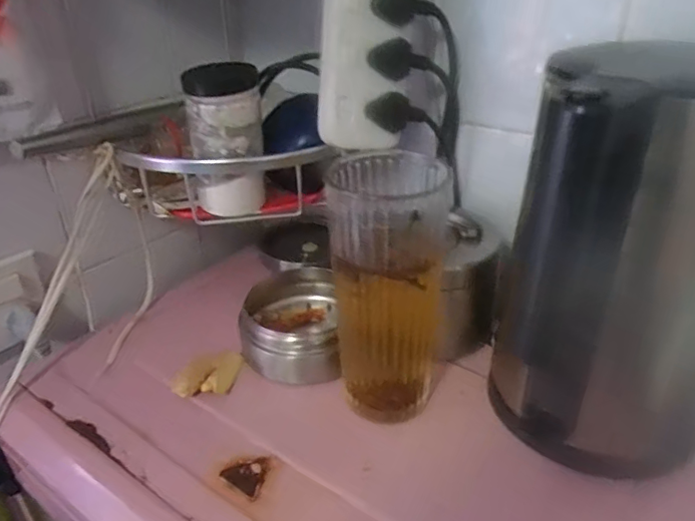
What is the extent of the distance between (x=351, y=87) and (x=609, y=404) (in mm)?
307

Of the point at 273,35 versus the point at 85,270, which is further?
the point at 273,35

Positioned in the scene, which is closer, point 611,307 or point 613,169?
point 613,169

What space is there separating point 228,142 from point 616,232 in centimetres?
31.3

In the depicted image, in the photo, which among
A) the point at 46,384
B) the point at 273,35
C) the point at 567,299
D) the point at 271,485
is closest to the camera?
the point at 567,299

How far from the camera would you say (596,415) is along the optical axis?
37.1cm

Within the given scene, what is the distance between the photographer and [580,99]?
0.841 feet

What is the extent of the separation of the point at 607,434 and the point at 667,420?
3.9 cm

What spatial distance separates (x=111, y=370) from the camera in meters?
0.493

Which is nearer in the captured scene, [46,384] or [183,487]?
[183,487]

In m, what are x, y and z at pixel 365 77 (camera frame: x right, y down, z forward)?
(0.015, -0.152, 0.474)

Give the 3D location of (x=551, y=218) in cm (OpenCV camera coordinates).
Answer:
(10.0, -2.0, 28.0)

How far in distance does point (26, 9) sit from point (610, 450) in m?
0.559

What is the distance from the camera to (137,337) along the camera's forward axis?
521mm

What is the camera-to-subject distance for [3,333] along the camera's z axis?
0.535m

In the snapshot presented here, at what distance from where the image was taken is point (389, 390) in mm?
424

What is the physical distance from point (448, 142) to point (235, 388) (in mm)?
298

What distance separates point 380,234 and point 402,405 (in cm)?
15.1

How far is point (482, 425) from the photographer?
436 millimetres

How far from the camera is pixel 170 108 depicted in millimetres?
569

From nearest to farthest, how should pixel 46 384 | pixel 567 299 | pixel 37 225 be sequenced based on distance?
1. pixel 567 299
2. pixel 46 384
3. pixel 37 225

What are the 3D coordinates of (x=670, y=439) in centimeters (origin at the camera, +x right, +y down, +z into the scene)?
(21.3, 11.8, 37.7)

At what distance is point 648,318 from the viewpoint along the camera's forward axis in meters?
0.354
